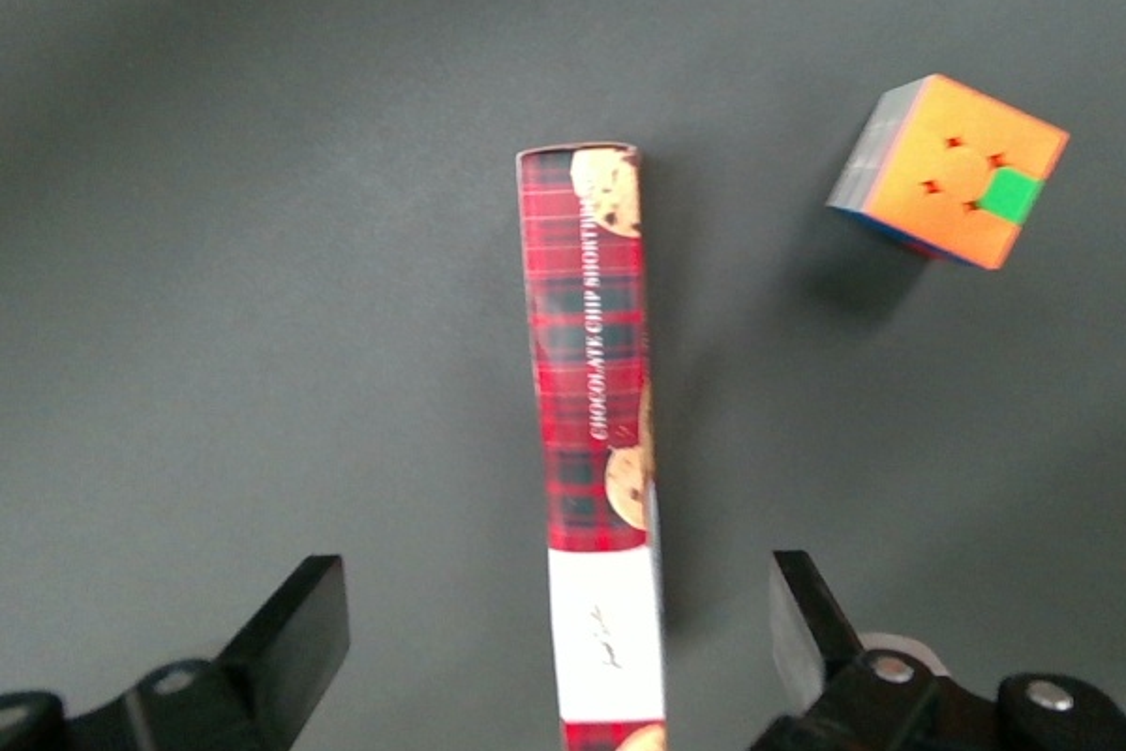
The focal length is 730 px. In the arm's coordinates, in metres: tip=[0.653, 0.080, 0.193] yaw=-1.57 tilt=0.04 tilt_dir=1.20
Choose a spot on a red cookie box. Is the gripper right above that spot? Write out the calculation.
Red cookie box: pixel (597, 444)
Spot straight below the gripper: (580, 431)
Offset right in the picture ≈ 0.006 m
Offset up in the picture ≈ -0.004 m
Picture right, in the arm's axes = (cos(yaw), sin(yaw)) = (cos(-1.57), sin(-1.57)) = (0.001, -1.000)
Picture up, in the arm's axes = (-sin(yaw), cos(yaw)) = (1.000, 0.001)
Move = offset right × picture right + offset up × picture up = 0.006 × (0.001, -1.000) + (-0.004) × (1.000, 0.001) = (-0.004, -0.006) m
Goal = tip + move = (0.653, 0.080) + (-0.004, -0.006) = (0.649, 0.074) m
Distance to move = √((-0.004)² + (-0.006)²) = 0.007 m
Lined up (within 0.02 m)? 0.007 < 0.02, so yes
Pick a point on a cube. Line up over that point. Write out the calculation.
Cube: pixel (946, 171)
Spot straight below the gripper: (580, 431)
Offset right in the picture ≈ 0.136 m
Offset up in the picture ≈ 0.091 m
Picture right, in the arm's axes = (cos(yaw), sin(yaw)) = (cos(-1.57), sin(-1.57)) = (0.001, -1.000)
Picture up, in the arm's axes = (-sin(yaw), cos(yaw)) = (1.000, 0.001)
Move = offset right × picture right + offset up × picture up = 0.136 × (0.001, -1.000) + 0.091 × (1.000, 0.001) = (0.091, -0.136) m
Goal = tip + move = (0.653, 0.080) + (0.091, -0.136) = (0.744, -0.056) m
Distance to move = √(0.091² + (-0.136)²) = 0.164 m
Lined up before the move (within 0.02 m)? 0.164 ≥ 0.02, so no
